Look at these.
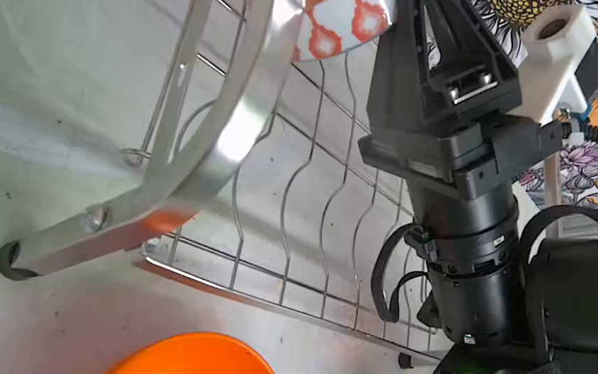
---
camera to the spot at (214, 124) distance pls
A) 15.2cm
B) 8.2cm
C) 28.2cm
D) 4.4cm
A) 15.2cm
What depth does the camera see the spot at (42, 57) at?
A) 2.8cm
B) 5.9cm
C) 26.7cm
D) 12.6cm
C) 26.7cm
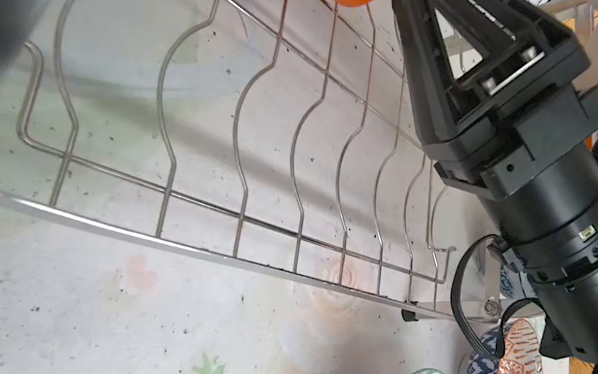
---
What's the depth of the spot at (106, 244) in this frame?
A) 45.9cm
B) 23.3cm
B) 23.3cm
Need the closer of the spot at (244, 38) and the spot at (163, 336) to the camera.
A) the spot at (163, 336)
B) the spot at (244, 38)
A) the spot at (163, 336)
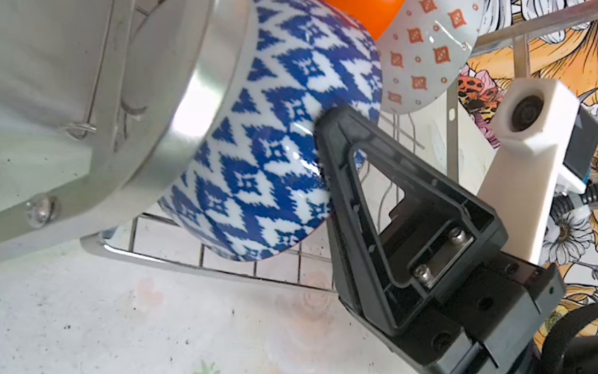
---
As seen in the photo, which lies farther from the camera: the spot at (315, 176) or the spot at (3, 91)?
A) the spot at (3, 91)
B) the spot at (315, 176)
A) the spot at (3, 91)
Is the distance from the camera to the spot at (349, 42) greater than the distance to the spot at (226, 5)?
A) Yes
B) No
A) Yes
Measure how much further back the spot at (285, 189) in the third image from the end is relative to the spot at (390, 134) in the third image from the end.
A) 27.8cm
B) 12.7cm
B) 12.7cm
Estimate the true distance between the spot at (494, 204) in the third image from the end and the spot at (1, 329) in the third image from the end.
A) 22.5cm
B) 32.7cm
A) 22.5cm
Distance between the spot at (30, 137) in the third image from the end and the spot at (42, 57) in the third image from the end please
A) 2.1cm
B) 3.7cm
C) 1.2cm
B) 3.7cm
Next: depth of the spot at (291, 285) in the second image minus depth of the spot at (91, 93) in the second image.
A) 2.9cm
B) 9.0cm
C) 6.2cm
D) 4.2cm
C) 6.2cm
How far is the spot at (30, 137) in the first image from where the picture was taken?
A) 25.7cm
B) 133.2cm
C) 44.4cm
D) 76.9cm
A) 25.7cm
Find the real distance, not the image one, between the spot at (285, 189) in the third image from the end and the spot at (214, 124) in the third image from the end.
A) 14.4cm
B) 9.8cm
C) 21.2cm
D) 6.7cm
C) 21.2cm
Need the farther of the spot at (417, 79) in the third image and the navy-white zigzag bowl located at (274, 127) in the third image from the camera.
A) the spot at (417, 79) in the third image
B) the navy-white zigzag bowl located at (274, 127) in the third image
A) the spot at (417, 79) in the third image
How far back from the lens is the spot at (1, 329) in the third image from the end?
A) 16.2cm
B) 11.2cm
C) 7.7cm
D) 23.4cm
D) 23.4cm
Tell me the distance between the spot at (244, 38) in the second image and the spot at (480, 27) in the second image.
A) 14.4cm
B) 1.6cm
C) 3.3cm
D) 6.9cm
A) 14.4cm
